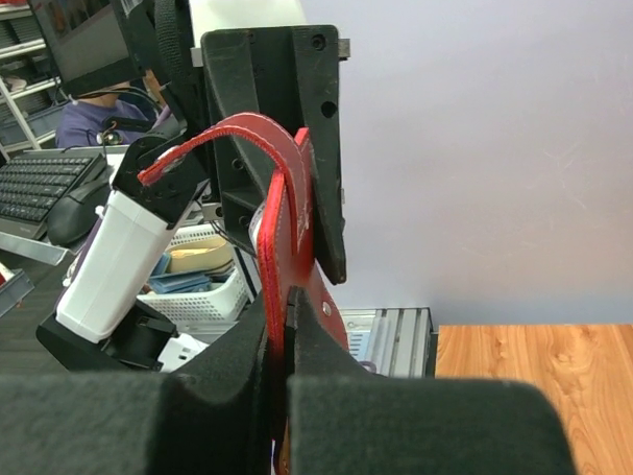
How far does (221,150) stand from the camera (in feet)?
0.731

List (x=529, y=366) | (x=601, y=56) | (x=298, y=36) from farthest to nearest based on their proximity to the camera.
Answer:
(x=529, y=366) → (x=601, y=56) → (x=298, y=36)

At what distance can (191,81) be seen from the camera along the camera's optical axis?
278mm

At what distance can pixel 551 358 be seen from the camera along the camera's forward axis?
61.2cm

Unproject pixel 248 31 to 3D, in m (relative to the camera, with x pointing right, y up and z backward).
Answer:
(-0.030, 0.092, -0.199)

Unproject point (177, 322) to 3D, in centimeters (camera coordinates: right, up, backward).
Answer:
(-27.5, -16.7, -87.8)

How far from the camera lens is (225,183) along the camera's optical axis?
0.744 feet

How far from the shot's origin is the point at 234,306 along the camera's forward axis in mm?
842

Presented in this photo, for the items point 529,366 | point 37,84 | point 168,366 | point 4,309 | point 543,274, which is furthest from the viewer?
point 37,84

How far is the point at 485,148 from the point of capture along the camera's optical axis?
60.1 centimetres

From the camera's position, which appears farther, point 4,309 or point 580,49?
point 4,309

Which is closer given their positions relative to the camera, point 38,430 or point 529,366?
point 38,430

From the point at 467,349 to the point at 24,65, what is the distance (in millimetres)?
4233

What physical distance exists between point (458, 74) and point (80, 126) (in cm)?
112.5

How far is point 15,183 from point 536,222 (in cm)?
78.4

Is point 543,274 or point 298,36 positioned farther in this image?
point 543,274

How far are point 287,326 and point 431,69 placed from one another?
21.18 inches

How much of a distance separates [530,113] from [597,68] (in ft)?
0.266

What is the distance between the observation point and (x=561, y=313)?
68.8 cm

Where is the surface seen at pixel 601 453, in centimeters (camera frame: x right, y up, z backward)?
(30.8, -23.4, -48.9)

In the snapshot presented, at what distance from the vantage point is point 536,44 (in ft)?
1.716

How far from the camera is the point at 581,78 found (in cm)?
52.9

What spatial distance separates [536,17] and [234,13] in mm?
430
